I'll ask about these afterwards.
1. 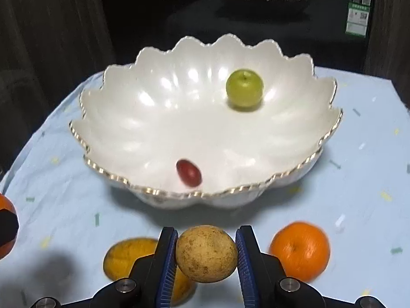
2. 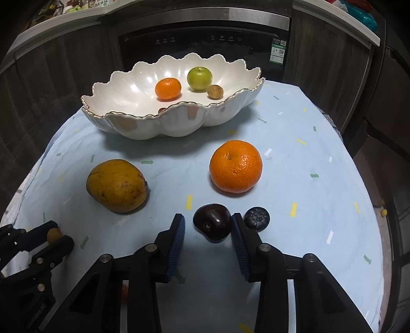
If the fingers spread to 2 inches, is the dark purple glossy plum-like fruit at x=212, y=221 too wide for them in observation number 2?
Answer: no
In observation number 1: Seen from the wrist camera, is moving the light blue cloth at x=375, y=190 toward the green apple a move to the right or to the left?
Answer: left
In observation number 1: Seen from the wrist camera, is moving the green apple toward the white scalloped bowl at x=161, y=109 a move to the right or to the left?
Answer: left
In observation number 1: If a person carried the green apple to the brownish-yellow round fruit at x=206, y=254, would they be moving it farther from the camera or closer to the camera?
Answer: closer
